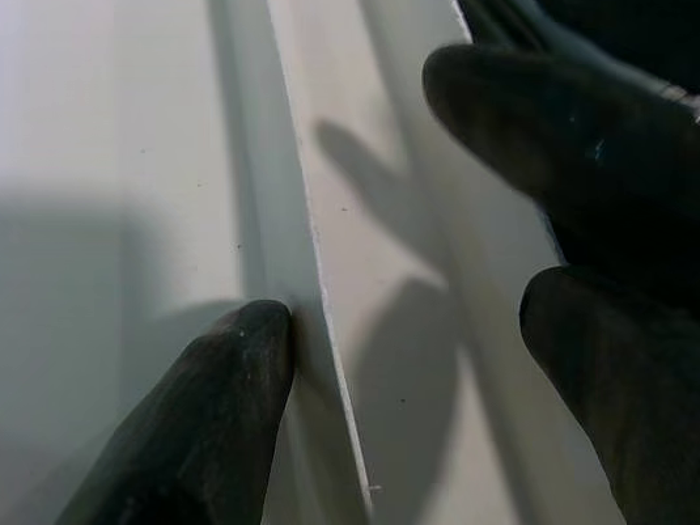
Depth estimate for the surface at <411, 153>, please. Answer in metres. Around 0.149 m
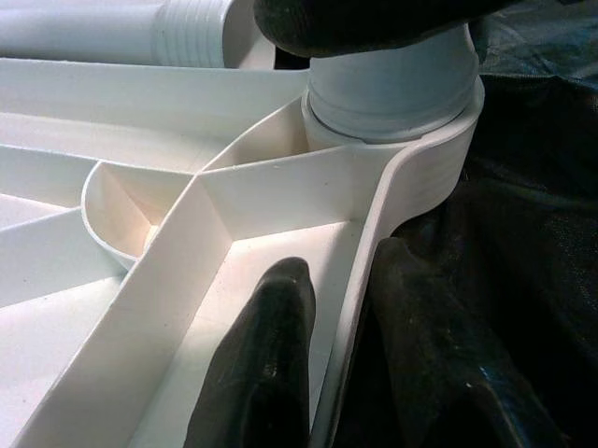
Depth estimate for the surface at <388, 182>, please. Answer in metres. Around 0.090 m
